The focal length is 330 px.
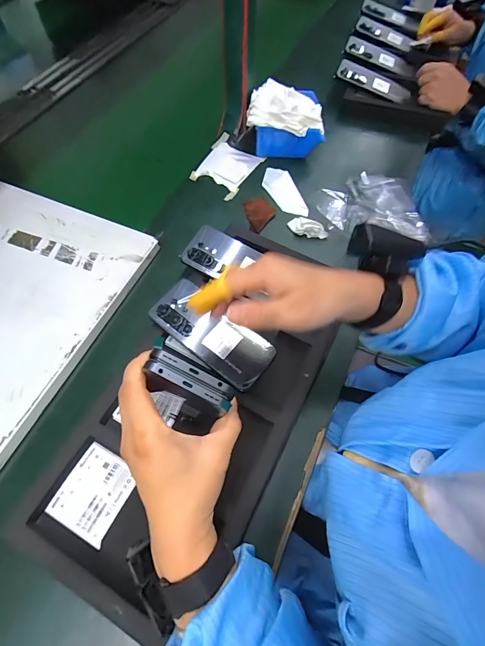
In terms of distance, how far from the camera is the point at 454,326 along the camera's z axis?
333 millimetres

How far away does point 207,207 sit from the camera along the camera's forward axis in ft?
1.96

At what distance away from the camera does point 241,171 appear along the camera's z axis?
2.116ft

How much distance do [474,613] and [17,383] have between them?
481mm

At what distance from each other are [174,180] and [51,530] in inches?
58.00

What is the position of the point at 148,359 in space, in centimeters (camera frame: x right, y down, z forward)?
(-7.5, 2.9, 26.9)

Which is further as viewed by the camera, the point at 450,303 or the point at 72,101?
the point at 72,101

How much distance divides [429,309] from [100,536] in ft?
1.36

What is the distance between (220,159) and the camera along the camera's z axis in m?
0.65

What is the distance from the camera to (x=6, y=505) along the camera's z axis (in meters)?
0.35

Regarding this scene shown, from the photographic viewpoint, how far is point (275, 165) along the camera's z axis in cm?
65.8

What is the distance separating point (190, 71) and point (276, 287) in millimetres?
1304

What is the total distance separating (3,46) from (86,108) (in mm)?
280

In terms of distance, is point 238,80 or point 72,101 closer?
point 238,80

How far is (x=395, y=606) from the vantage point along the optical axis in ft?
0.68

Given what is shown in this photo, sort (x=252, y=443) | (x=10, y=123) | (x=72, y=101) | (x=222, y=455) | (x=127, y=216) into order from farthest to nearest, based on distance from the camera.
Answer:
(x=127, y=216) → (x=72, y=101) → (x=10, y=123) → (x=252, y=443) → (x=222, y=455)

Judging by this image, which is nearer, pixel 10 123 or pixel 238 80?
pixel 238 80

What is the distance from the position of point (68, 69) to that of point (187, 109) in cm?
70.3

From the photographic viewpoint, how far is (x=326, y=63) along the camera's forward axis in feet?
3.33

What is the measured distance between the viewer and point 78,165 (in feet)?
4.82

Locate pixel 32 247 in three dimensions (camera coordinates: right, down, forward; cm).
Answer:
(-33.3, -12.0, 53.1)

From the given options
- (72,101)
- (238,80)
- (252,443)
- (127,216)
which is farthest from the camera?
(127,216)

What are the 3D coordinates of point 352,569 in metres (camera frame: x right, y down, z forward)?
(0.078, 0.176, 0.239)
